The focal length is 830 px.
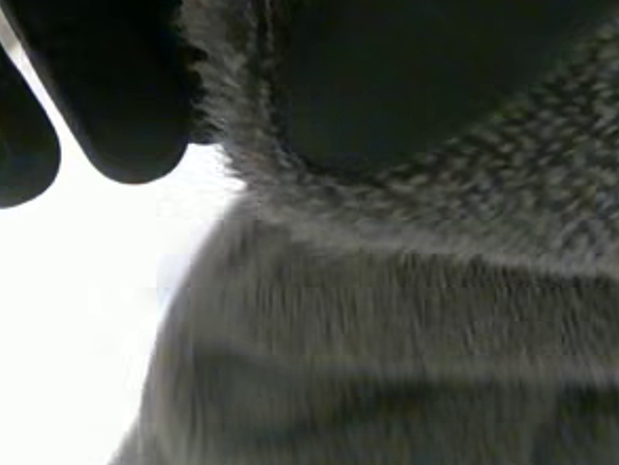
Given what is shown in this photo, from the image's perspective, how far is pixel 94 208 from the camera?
421mm

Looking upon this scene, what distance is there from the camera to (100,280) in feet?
1.24

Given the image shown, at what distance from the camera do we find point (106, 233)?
1.305ft

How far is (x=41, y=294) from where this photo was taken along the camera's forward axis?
40.6 cm

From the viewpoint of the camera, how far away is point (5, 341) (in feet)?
1.32

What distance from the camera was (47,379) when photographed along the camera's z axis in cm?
35.9

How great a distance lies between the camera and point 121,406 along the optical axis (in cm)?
31.4

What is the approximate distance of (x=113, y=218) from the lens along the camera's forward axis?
1.322 feet
